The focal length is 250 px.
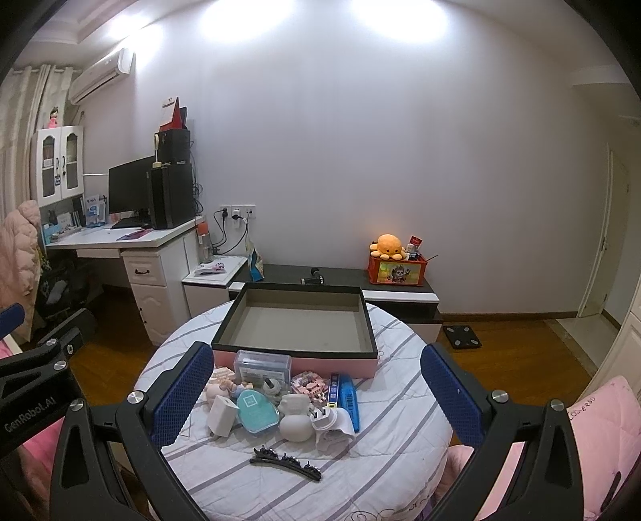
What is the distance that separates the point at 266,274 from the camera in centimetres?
146.8

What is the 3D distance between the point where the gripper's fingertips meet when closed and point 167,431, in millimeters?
88

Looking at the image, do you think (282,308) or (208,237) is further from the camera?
(208,237)

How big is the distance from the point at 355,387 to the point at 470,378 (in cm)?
33.4

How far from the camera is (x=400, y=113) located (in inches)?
45.88

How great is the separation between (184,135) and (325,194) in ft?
3.11

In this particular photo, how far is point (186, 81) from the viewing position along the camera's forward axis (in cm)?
110.2

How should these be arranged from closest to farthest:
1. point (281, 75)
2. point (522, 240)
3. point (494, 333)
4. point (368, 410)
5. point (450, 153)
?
1. point (368, 410)
2. point (281, 75)
3. point (450, 153)
4. point (522, 240)
5. point (494, 333)

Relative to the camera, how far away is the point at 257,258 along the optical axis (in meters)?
1.35

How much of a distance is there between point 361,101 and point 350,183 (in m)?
0.51

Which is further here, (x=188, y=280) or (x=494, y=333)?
(x=494, y=333)

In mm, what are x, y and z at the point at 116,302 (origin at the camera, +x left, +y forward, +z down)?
(1857, 1740, 257)

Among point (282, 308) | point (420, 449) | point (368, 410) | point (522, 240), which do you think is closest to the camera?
point (420, 449)

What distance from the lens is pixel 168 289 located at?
1152 mm

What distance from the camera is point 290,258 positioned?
5.210ft

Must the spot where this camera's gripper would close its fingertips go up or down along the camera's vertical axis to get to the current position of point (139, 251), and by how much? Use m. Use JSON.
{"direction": "up", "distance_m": 0.155}

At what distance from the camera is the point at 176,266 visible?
1225 mm

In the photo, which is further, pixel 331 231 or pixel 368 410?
pixel 331 231

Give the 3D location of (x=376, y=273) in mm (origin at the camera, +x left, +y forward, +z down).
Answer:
(-345, 1374, -4)

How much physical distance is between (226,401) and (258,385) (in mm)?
78

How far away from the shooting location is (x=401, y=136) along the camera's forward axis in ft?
4.03

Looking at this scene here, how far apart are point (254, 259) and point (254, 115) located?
0.87 metres

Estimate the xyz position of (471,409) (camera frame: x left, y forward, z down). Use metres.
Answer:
(-0.051, 0.060, 0.044)

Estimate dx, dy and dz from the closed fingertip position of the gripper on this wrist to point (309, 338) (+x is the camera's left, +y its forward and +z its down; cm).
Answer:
(1.4, 35.2, 9.1)

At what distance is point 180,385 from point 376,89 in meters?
1.58

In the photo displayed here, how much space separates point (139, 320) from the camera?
1.56 meters

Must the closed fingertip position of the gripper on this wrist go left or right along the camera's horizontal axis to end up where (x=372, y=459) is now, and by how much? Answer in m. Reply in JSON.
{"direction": "right", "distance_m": 0.073}
